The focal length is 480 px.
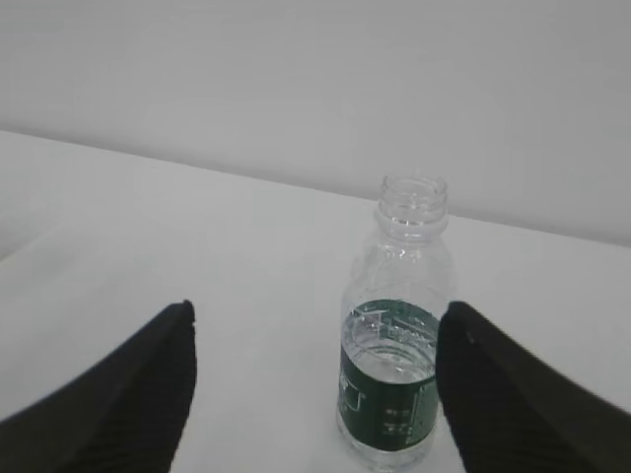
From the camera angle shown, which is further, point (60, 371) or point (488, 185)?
point (488, 185)

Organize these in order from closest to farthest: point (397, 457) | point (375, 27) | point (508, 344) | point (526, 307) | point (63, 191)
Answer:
point (508, 344), point (397, 457), point (526, 307), point (375, 27), point (63, 191)

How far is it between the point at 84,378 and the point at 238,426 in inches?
9.92

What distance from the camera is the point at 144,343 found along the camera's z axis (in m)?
0.09

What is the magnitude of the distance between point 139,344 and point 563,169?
1.589 ft

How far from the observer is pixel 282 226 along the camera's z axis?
1.699 feet

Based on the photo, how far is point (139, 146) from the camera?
681 mm

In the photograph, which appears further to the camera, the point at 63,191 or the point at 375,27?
the point at 63,191

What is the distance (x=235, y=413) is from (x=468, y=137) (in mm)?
350

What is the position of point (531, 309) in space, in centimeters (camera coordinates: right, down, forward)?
(17.7, 7.6, 40.3)

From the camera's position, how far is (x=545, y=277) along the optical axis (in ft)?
1.44

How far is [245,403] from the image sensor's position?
1.069ft

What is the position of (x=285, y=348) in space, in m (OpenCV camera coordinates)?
(-0.025, 0.099, 0.368)

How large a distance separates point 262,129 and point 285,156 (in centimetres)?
4.2

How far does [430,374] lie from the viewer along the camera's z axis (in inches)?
9.52

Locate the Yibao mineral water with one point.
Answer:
(394, 336)

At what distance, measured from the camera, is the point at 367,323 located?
24.2 cm

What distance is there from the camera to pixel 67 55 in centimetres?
64.3
